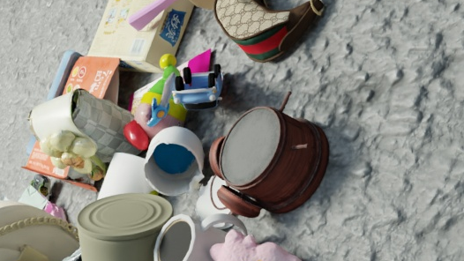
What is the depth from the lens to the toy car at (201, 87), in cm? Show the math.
Opposite edges: (174, 87), (223, 87)
Actual size across the view ≈ 6.6 cm
Size in the image = 223 − 174 = 49 px
Focal length ≈ 810 px
Distance from the camera = focal length × actual size ÷ size in the image = 810 × 6.6 ÷ 49 = 109.1 cm
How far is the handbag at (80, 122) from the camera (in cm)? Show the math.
Opposite edges: (29, 117), (139, 152)
Actual size across the view ≈ 17.4 cm
Size in the image = √((139 − 29)² + (152 − 117)²) = 115 px
Distance from the camera = focal length × actual size ÷ size in the image = 810 × 17.4 ÷ 115 = 122.6 cm
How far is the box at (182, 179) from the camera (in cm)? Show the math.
Opposite edges: (159, 131), (211, 220)
Actual size across the view ≈ 13.5 cm
Size in the image = √((211 − 159)² + (220 − 131)²) = 103 px
Distance from the camera = focal length × actual size ÷ size in the image = 810 × 13.5 ÷ 103 = 106.2 cm
